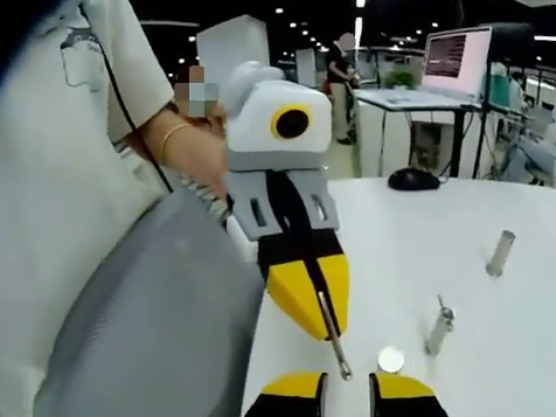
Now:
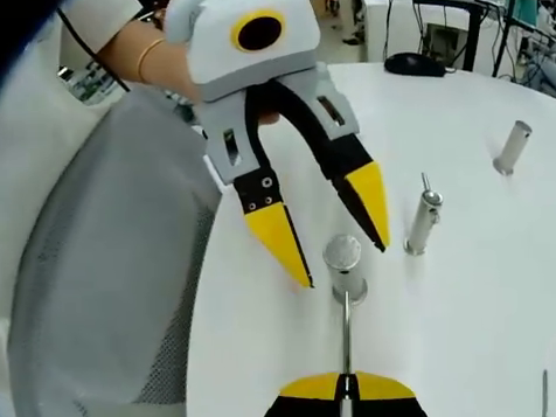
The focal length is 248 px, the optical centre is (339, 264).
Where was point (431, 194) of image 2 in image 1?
[447, 310]
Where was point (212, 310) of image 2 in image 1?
hidden
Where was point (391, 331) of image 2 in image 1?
hidden
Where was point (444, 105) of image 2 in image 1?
[441, 219]
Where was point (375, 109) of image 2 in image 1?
[385, 229]
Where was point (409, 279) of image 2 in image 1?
[429, 375]
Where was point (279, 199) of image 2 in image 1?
moved
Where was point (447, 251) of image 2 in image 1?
[456, 349]
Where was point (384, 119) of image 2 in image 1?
[394, 239]
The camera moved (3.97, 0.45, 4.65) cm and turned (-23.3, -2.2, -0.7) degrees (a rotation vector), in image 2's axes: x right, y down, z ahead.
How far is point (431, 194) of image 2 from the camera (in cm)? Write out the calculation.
Match in image 1: (447, 310)
Lens distortion: too large to triangulate
Depth ~ 13.5 cm
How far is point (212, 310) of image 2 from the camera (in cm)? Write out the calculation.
Match in image 1: hidden, so can't triangulate
Depth ~ 18.6 cm
